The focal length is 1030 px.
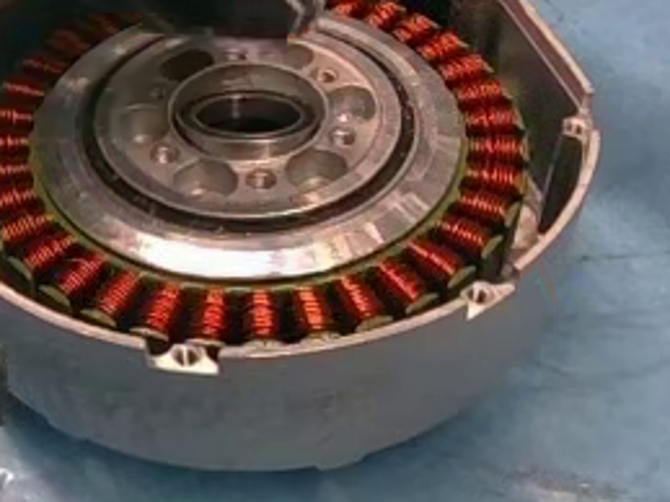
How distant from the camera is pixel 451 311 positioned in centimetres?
11.7

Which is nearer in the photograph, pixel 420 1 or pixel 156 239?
pixel 156 239

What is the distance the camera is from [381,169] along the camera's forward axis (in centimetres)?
14.1

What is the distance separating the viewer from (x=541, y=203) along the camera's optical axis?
147mm

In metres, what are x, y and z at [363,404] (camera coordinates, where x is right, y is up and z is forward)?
(0.003, -0.018, 0.121)

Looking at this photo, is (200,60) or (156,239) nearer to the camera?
(156,239)

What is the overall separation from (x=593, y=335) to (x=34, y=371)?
3.33 inches

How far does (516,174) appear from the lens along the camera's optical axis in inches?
5.64

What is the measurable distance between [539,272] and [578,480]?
0.034 meters

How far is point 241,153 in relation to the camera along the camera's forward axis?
14.2 cm

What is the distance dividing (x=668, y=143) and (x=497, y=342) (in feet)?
0.263

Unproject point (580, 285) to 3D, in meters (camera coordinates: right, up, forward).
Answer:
(0.039, -0.006, 0.167)

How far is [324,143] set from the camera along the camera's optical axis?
14.4 centimetres

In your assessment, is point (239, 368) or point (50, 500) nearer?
point (239, 368)

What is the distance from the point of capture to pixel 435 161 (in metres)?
0.143

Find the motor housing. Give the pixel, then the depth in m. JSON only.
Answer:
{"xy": [262, 231], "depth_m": 0.134}

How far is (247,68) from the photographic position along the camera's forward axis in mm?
154

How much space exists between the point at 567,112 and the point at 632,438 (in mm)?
47
